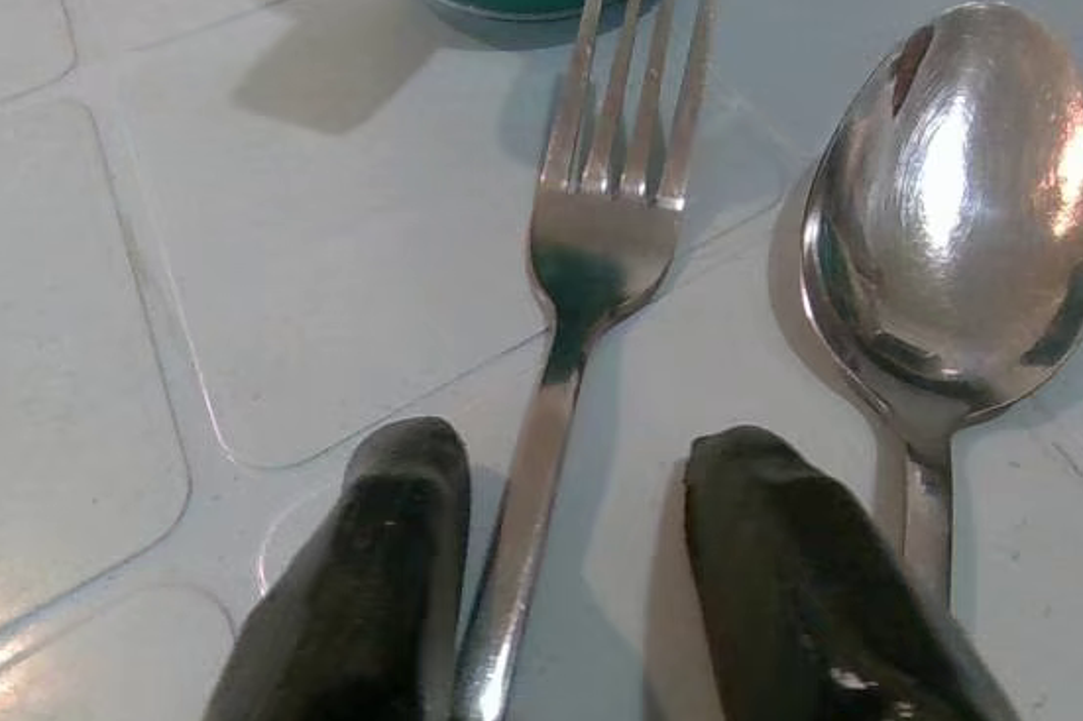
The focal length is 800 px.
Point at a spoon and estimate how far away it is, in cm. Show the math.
Location: (950, 187)
Endpoints: (805, 223), (1067, 353)
Apparent size = sqrt((1067 - 805)^2 + (353 - 223)^2) = 292 px
Actual size: about 4.0 cm
Distance = focal length * actual size / apparent size = 800 * 4.0 / 292 = 11.0 cm
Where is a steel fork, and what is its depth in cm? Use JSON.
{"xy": [576, 307], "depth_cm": 12.1}
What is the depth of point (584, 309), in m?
0.12
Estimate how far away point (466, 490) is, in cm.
10.1
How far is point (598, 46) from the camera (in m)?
0.15
